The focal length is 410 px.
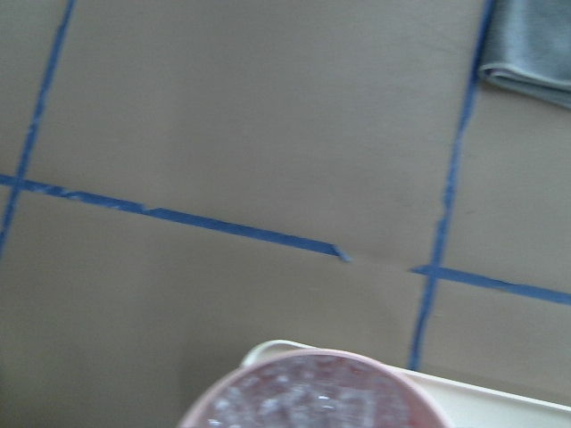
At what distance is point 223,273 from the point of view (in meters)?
0.378

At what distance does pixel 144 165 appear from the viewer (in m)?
0.392

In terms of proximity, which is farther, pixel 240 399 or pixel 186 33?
pixel 186 33

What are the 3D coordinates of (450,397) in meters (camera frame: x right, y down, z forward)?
(0.140, 0.158, 0.352)

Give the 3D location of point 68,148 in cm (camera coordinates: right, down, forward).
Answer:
(-21.1, -6.2, 39.8)

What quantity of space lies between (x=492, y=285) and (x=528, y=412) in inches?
4.27

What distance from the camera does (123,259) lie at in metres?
0.384

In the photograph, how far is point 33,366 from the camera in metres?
0.378

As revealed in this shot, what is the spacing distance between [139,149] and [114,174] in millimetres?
33

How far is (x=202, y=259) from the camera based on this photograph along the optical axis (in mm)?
380

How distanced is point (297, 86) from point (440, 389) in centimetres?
30.0

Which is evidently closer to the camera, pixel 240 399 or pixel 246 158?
pixel 240 399

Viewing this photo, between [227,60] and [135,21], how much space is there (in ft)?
0.334

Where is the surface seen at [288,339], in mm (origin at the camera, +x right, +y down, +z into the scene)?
(2, 113, 369)

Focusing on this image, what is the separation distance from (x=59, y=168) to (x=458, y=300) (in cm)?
39.0

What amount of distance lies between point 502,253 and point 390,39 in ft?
0.733

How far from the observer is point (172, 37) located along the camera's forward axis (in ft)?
1.327

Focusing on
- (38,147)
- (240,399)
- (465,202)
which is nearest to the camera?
(240,399)

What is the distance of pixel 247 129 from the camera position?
391mm

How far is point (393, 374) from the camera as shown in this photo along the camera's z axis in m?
0.273

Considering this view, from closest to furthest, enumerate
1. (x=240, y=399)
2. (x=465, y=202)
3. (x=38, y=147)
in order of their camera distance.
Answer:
1. (x=240, y=399)
2. (x=465, y=202)
3. (x=38, y=147)

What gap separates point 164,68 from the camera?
402 mm

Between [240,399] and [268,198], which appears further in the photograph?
[268,198]
